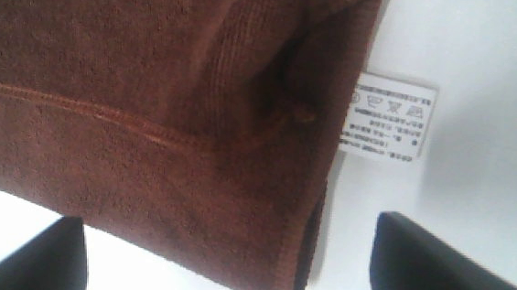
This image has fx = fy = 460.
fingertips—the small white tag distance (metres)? 0.066
